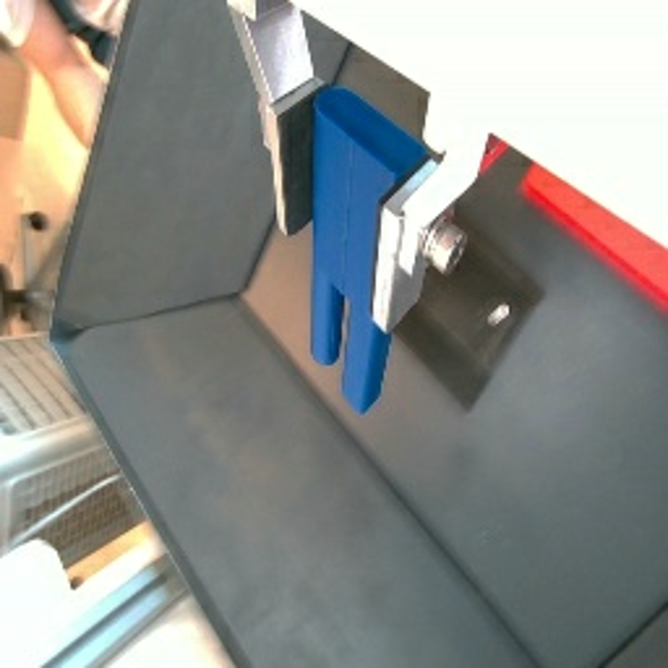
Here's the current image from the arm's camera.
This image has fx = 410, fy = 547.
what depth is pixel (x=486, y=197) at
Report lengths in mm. About 401 millimetres
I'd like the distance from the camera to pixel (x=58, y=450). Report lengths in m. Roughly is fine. About 0.75 metres
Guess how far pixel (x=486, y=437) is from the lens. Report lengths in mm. About 419 millimetres
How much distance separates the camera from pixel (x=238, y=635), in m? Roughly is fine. About 0.41 metres
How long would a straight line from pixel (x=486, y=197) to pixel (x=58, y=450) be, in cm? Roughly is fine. About 78 centimetres
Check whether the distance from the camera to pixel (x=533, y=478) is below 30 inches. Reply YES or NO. YES
